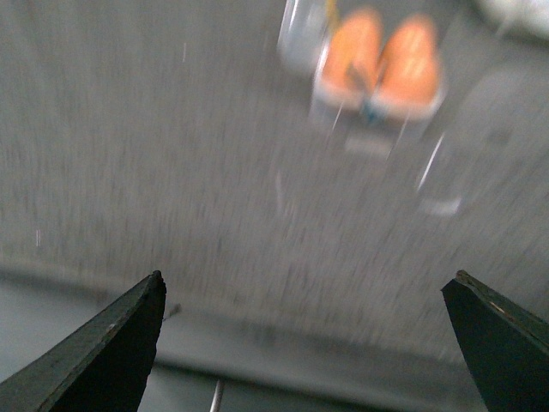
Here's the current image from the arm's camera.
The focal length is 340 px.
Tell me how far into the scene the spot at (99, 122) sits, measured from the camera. about 272 millimetres
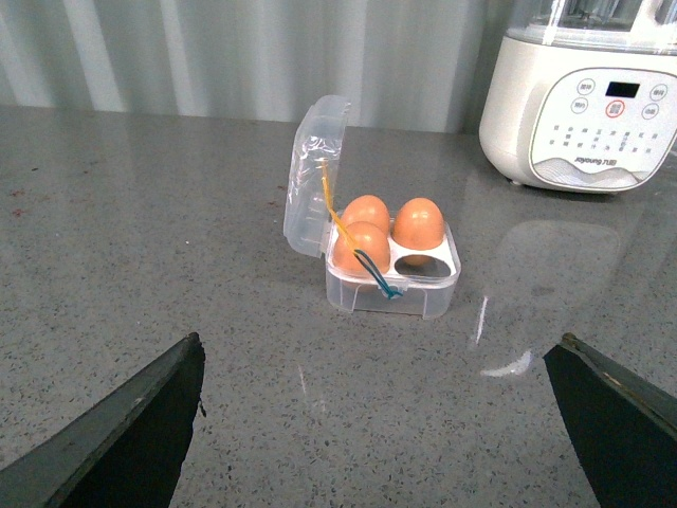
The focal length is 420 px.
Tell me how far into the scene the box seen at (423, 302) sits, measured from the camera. about 308 millimetres
